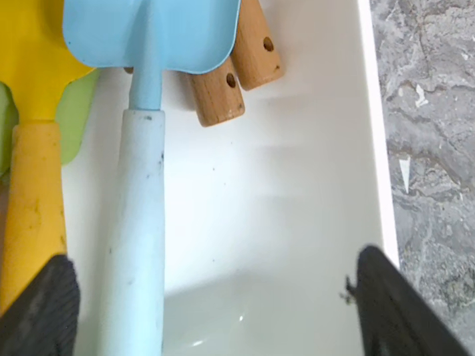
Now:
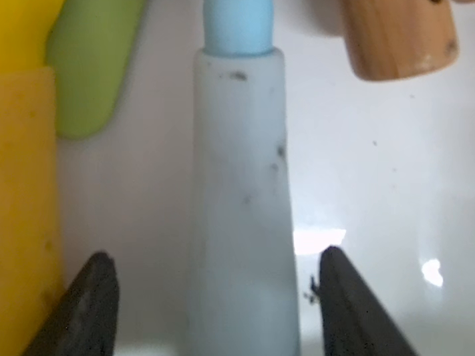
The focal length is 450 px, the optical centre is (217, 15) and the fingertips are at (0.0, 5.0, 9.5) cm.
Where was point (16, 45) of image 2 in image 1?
[44, 110]
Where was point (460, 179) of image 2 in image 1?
[254, 183]
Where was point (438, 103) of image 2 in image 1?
[242, 146]
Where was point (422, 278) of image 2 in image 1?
[241, 245]
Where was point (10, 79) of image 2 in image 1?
[43, 126]
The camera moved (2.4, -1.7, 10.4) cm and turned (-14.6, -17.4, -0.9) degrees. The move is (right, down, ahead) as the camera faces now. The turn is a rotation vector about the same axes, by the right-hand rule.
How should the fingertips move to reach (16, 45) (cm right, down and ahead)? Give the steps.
Same point in image 1: (44, 110)
Lens distortion: small
Corrected for the turn = (44, 110) rotated by (14.6, 17.4, 0.9) degrees = (190, -11)
Shift in x = 190 - 16 = 174 px
Pixels from centre = 190 - 217 = -27 px
Depth = (focal length * move right - pixels from centre * move ahead) / shift = (450 * 2.4 - (-27) * 10.4) / 174 = (1080 - (-280.8)) / 174 = 1360.8 / 174 = 7.8 cm
Right of the camera = (x - centre x) * depth / focal length = (16 - 217) * 7.8 / 450 = -3.5 cm
Down from the camera = (y - centre y) * depth / focal length = (45 - 15) * 7.8 / 450 = 0.5 cm
Offset = (right, down, depth) - fingertips = (-3.5, 0.5, 7.8) - (0.0, 5.0, 9.5) = (-3.5, -4.5, -1.7) cm
Between the fingers? no
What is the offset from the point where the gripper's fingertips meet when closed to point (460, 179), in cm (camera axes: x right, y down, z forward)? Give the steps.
Same point in image 1: (254, 183)
Lens distortion: small, but non-square pixels can throw off triangulation
Depth by eye ~ 11.4 cm
Right of the camera ~ 6.2 cm
Down from the camera ~ 3.9 cm
Offset = (right, down, depth) - fingertips = (6.2, 3.9, 11.4) - (0.0, 5.0, 9.5) = (6.2, -1.1, 1.9) cm
Between the fingers? no
